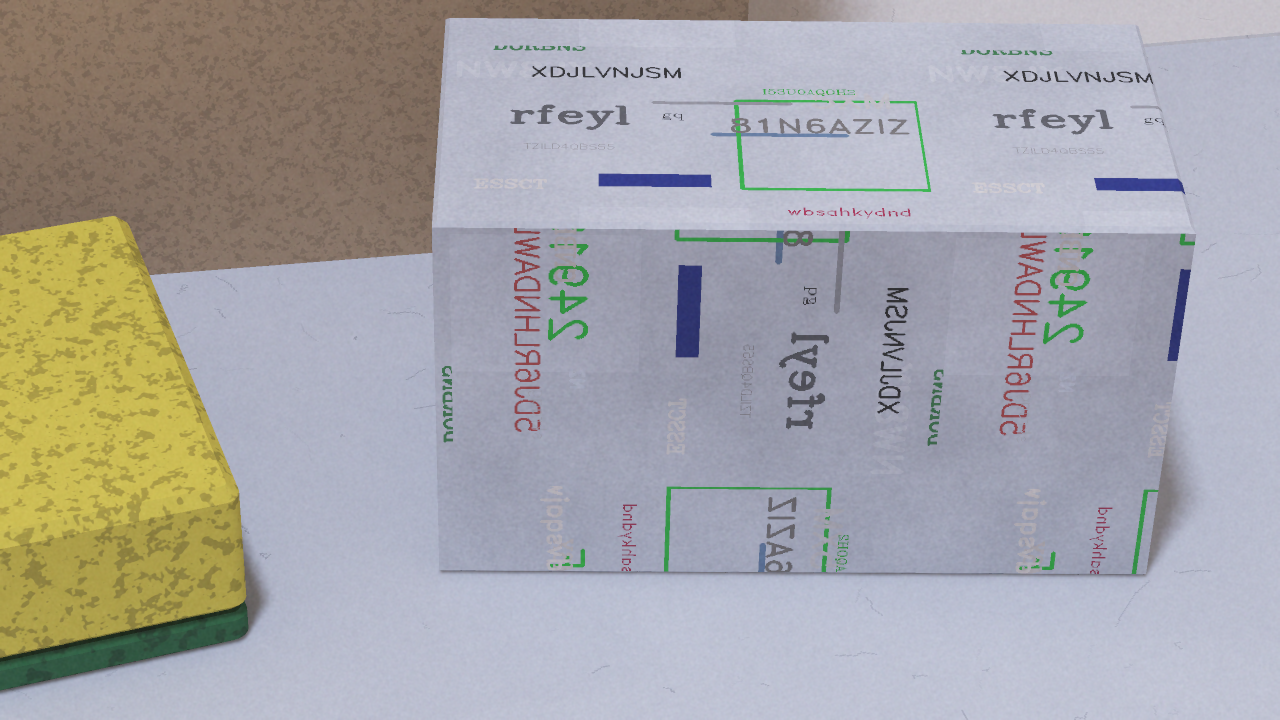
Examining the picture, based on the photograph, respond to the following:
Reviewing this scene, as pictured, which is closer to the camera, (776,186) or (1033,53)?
(776,186)

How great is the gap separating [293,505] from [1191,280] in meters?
0.183

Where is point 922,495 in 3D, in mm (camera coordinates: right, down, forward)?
(47, 23, 536)

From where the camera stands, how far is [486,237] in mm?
504

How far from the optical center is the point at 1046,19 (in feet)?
2.291

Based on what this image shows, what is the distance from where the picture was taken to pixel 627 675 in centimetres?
52.4

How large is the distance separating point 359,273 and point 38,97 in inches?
2.79

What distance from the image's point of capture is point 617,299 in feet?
1.676

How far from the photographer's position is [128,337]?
1.783 feet

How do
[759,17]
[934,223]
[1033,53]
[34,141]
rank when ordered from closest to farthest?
[934,223], [1033,53], [34,141], [759,17]

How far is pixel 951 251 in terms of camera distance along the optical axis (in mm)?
506

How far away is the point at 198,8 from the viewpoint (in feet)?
1.909

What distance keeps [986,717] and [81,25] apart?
207 millimetres

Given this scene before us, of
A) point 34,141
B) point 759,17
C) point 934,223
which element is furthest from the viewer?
point 759,17

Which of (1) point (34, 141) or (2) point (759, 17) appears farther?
(2) point (759, 17)

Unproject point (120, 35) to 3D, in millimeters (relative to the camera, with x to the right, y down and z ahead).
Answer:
(-95, -59, 582)

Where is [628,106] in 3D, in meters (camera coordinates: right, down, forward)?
(-0.002, -0.042, 0.531)

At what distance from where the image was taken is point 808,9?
70.0 centimetres

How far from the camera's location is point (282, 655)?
52.6cm

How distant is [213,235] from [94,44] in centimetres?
4.8

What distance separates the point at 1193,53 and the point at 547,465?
224mm

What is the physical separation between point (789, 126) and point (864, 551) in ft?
0.243
